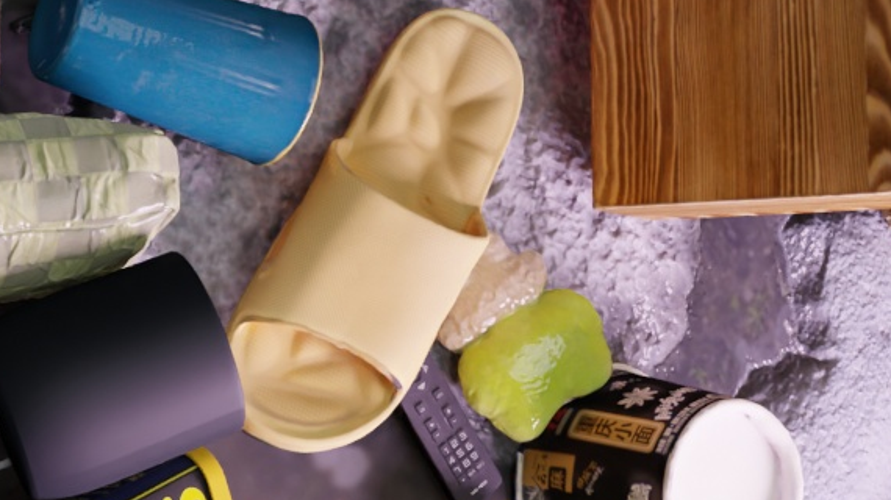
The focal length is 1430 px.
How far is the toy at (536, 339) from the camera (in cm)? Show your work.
Edge pixels: (472, 272), (601, 386)
True span: about 9.6 cm
Apparent span = sqrt((601 - 472)^2 + (386 - 272)^2) = 172 px
Depth = focal length * true span / apparent span = 1430 * 9.6 / 172 = 79.8 cm
